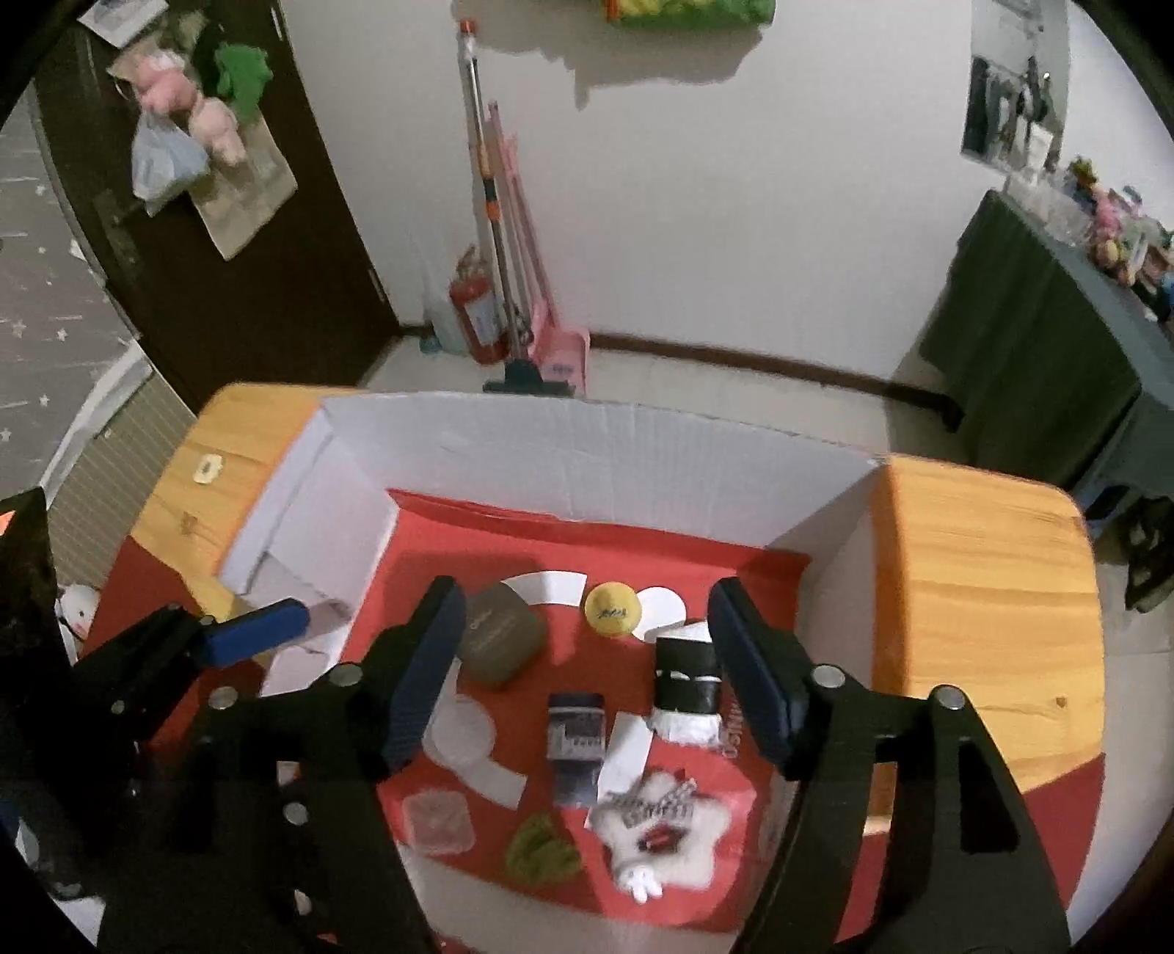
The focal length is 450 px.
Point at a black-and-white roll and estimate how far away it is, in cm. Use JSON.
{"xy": [687, 683], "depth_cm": 18.4}
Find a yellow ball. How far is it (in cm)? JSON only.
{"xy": [611, 610], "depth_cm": 22.5}
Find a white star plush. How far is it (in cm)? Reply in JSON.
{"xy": [661, 823], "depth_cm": 15.1}
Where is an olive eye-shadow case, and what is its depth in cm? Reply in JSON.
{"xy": [503, 637], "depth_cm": 21.1}
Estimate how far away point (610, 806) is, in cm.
16.0
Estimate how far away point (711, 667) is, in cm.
18.8
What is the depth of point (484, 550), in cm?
26.2
